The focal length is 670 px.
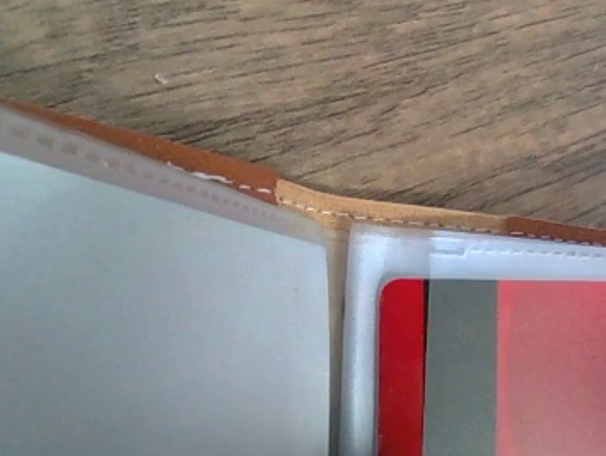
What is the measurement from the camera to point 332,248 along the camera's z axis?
0.319 ft

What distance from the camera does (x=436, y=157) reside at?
109mm

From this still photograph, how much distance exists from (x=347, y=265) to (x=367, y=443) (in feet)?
0.084

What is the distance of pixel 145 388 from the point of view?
65 millimetres

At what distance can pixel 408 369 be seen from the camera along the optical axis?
9.4 centimetres

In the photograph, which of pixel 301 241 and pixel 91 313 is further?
pixel 301 241

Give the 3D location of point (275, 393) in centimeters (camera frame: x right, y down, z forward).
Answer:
(-0.3, 2.0, 8.2)

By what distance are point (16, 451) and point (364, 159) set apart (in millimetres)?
66

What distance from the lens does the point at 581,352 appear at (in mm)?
95

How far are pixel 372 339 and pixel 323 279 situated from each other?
0.011 m

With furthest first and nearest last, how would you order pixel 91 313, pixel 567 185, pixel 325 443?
pixel 567 185 → pixel 325 443 → pixel 91 313

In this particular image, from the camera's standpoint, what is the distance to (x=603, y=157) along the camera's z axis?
122 millimetres

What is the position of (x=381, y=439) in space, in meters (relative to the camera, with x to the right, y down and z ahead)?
(0.011, 0.030, 0.093)

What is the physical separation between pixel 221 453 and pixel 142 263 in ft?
0.075

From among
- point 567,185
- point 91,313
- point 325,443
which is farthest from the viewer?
point 567,185

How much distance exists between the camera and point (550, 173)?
0.117 metres

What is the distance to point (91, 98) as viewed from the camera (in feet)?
0.300

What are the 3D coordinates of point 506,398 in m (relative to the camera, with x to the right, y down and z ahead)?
(0.030, 0.025, 0.094)

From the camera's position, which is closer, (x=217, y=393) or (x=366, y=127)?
(x=217, y=393)

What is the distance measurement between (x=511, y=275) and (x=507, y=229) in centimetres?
1.4

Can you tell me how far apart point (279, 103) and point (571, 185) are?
5.6cm

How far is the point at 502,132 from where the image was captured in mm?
114

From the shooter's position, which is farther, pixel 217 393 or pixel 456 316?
pixel 456 316
